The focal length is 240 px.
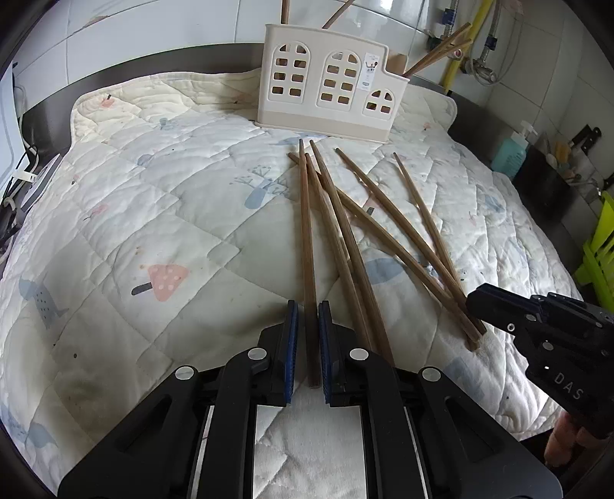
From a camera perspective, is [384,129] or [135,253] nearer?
[135,253]

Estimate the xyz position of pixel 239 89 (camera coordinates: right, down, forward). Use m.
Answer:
(-0.106, -0.241, 0.289)

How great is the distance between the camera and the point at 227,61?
0.864ft

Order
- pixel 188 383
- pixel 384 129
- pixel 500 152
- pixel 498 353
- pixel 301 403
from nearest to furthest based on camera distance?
1. pixel 188 383
2. pixel 301 403
3. pixel 498 353
4. pixel 384 129
5. pixel 500 152

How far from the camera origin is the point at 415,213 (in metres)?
0.204

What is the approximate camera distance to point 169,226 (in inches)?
5.82

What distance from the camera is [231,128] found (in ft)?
0.859

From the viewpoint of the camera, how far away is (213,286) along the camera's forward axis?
0.127 metres

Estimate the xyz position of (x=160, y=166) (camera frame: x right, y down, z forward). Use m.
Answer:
(-0.149, -0.081, 0.192)

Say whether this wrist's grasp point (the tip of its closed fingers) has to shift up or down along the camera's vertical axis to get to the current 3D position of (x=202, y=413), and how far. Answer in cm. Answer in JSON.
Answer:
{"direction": "down", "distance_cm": 2.0}

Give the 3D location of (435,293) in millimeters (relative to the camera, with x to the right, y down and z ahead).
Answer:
(88, 31, 147)

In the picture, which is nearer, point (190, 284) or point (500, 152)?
point (190, 284)

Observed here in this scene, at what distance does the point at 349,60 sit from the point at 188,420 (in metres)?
0.328

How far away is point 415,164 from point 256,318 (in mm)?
277

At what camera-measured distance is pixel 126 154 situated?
0.667ft

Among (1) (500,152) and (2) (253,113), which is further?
(1) (500,152)

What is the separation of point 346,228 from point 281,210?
0.167 ft

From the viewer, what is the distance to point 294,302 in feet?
0.392

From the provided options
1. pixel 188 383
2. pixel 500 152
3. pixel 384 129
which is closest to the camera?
pixel 188 383

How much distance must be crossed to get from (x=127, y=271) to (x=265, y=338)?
0.342 feet

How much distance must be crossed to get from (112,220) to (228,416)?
0.178 metres

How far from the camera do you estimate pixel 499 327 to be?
104 millimetres

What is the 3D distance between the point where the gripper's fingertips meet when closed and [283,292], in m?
0.018

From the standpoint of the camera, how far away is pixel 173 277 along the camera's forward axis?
0.409 feet

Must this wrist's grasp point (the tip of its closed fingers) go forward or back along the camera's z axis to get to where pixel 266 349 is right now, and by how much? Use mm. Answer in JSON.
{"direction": "back", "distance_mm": 47}

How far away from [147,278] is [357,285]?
0.131 metres

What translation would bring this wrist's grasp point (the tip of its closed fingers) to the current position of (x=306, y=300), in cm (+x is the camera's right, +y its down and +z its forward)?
(-0.1, -0.5, 0.2)
